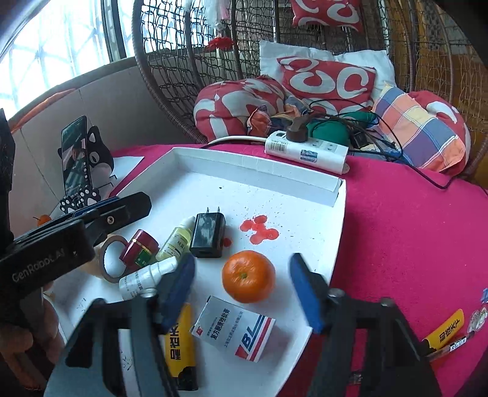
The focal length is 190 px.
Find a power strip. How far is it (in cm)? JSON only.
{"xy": [305, 150], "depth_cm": 22.9}
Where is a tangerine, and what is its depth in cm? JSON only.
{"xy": [249, 276], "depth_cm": 12.1}
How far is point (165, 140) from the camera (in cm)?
56.9
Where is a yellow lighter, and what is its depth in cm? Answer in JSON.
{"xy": [180, 341], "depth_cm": 10.6}
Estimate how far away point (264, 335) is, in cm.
9.1
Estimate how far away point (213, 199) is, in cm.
21.8
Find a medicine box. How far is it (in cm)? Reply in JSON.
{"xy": [233, 328], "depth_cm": 9.4}
